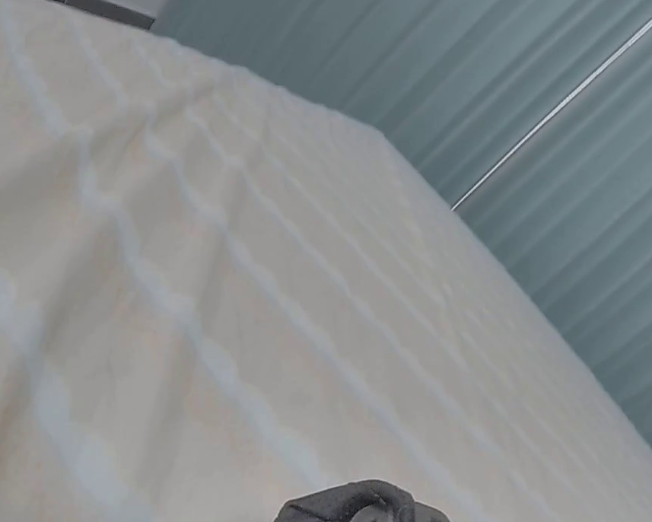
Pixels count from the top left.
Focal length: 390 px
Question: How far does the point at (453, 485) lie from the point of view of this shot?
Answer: 8.7 in

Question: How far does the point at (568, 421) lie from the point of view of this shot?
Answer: 18.6 in

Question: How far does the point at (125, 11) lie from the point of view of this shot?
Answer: 69.8 in

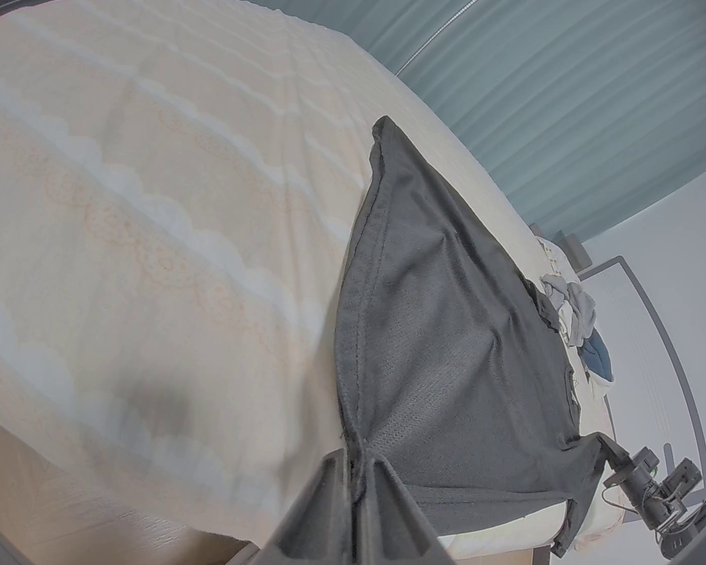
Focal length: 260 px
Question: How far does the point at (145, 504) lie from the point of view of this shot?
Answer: 2.3 in

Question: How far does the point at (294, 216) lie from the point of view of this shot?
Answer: 5.9 in

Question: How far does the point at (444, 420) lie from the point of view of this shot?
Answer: 5.7 in

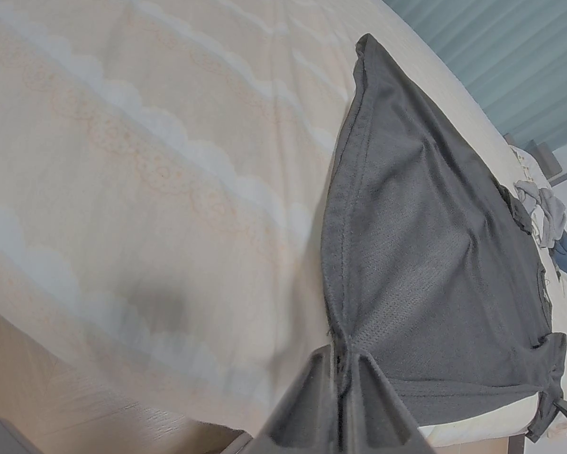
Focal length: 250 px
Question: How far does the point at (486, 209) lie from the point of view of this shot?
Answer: 10.6 in

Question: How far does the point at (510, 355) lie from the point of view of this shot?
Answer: 6.7 in

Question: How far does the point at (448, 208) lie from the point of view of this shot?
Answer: 8.2 in

